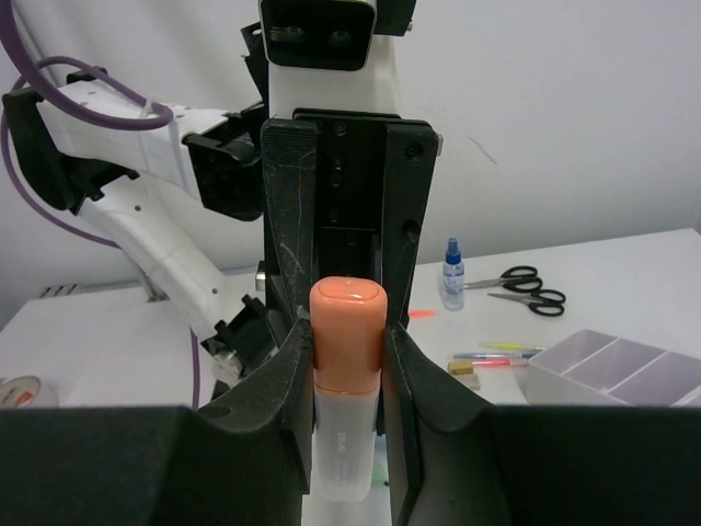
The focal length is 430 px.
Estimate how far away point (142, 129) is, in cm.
33.2
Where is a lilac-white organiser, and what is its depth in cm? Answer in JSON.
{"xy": [593, 367], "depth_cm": 47.0}
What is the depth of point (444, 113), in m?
0.72
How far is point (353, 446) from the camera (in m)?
0.16
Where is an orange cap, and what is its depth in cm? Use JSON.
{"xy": [346, 306], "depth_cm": 12.6}
